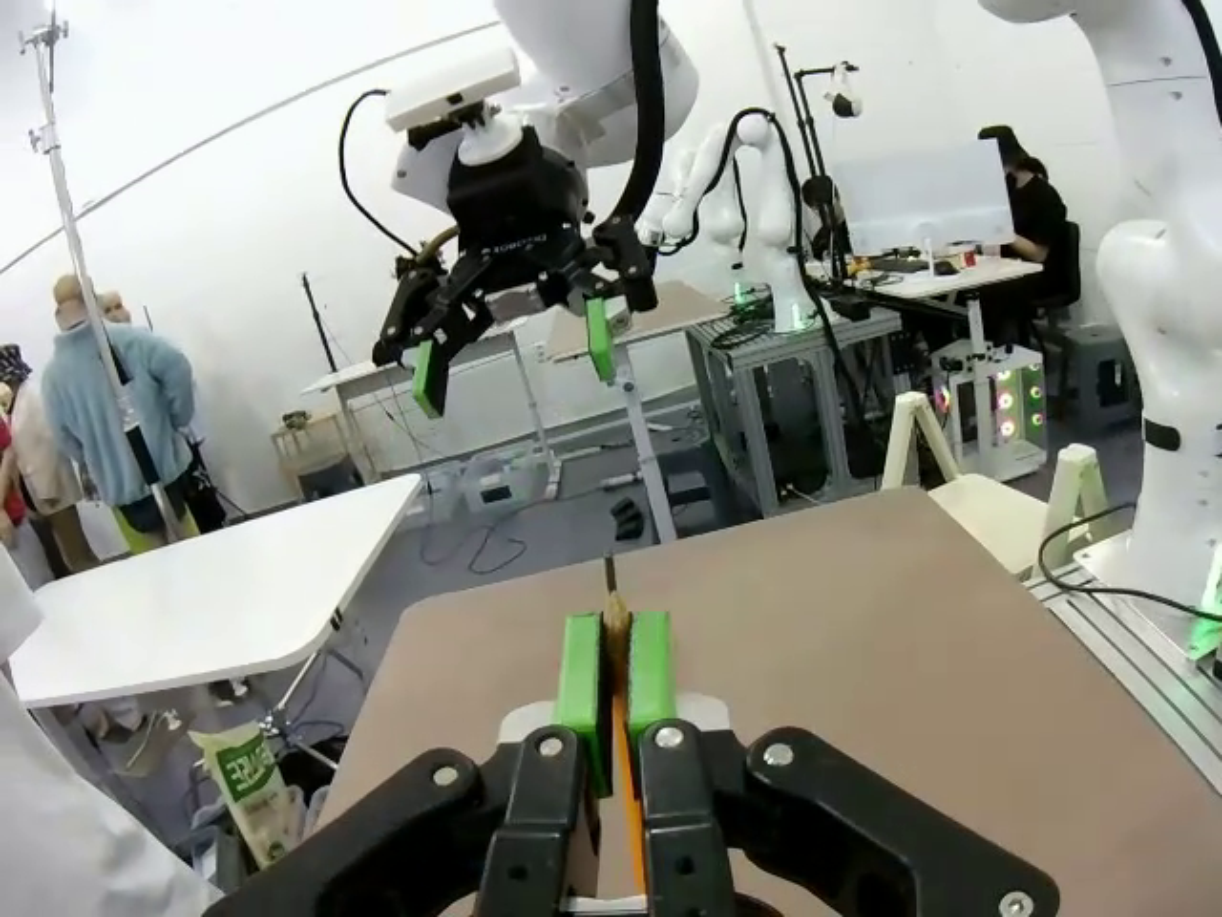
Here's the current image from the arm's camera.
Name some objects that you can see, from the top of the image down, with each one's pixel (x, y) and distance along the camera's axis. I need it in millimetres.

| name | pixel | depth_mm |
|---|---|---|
| computer monitor | [940, 199] | 2186 |
| white table | [988, 270] | 2146 |
| black office chair | [1049, 314] | 2703 |
| metal pole stand | [650, 467] | 2375 |
| white chair | [1011, 524] | 944 |
| white table | [262, 595] | 908 |
| metal pole stand | [279, 723] | 1872 |
| green plastic bag | [268, 814] | 1415 |

